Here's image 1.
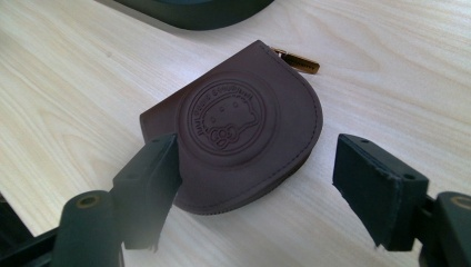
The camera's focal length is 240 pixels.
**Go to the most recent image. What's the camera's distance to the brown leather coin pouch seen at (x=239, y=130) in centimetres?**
That's 14.2 centimetres.

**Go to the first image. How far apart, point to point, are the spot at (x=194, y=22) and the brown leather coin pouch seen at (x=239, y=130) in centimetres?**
Roughly 10.9 centimetres in a straight line.

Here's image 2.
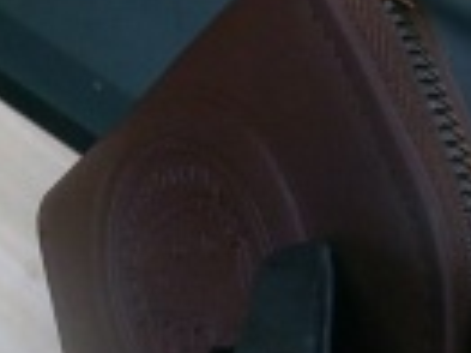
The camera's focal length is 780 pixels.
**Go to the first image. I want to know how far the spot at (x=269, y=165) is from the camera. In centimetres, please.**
Maybe 13.3 centimetres.

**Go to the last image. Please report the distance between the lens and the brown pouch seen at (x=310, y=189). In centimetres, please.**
11.2 centimetres from the camera.

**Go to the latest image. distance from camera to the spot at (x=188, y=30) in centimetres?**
I'd say 25.9 centimetres.

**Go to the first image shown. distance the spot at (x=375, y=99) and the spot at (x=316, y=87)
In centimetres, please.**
~3.7 centimetres

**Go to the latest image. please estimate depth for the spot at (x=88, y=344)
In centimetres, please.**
I'd estimate 16.9 centimetres.

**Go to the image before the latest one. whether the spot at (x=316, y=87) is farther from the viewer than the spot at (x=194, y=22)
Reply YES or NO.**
NO.

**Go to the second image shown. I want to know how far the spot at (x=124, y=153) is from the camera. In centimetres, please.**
Roughly 15.5 centimetres from the viewpoint.

